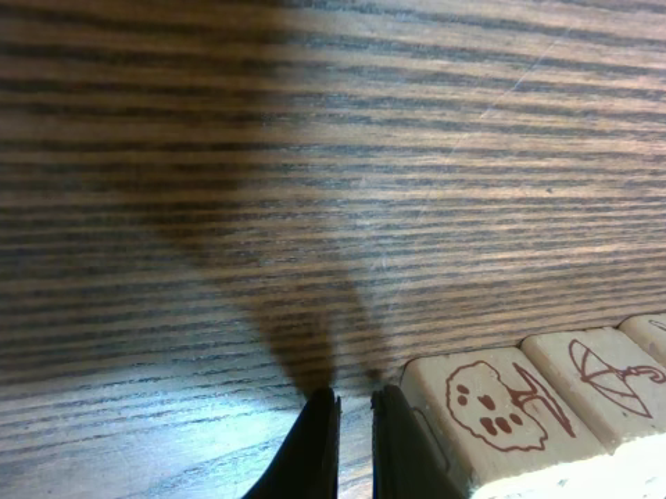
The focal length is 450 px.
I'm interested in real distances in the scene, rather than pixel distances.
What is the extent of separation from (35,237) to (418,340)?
71 millimetres

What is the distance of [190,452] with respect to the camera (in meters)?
0.095

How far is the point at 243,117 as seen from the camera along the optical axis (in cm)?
6.3

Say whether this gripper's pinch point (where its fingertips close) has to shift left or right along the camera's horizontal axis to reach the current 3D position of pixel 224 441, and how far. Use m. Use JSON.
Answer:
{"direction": "left", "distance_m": 0.026}

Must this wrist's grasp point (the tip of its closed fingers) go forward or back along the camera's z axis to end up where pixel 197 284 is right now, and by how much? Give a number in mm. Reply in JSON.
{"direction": "back", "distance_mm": 20}

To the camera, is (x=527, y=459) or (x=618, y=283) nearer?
(x=527, y=459)

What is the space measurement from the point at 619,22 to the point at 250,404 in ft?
0.313

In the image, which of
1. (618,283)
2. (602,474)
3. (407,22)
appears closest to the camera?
(407,22)

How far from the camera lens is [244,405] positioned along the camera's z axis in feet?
0.303

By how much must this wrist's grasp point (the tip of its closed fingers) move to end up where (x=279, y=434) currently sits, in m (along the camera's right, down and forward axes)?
(-0.015, 0.007, 0.005)

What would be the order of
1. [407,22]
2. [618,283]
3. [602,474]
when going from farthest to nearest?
1. [618,283]
2. [602,474]
3. [407,22]

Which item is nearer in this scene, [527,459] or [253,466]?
[527,459]

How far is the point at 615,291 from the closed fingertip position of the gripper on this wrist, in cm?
7.1

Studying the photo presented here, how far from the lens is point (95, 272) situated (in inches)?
2.71

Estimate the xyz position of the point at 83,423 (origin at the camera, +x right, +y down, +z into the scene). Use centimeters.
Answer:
(-4.5, 3.2, 8.3)

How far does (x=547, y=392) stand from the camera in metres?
0.093

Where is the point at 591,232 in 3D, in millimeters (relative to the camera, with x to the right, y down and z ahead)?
(55, -4, 94)

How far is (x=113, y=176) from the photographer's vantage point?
6.2cm

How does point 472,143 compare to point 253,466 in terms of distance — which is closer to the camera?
point 472,143

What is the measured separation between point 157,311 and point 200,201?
0.069ft

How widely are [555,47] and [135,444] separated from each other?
10.4 cm

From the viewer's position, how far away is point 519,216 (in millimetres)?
86

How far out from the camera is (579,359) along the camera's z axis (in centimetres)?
9.9

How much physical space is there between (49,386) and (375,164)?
6.6 centimetres

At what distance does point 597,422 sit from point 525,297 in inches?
1.10

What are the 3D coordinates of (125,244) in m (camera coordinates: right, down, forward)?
(-0.031, -0.001, 0.068)

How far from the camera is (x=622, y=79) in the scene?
0.076 metres
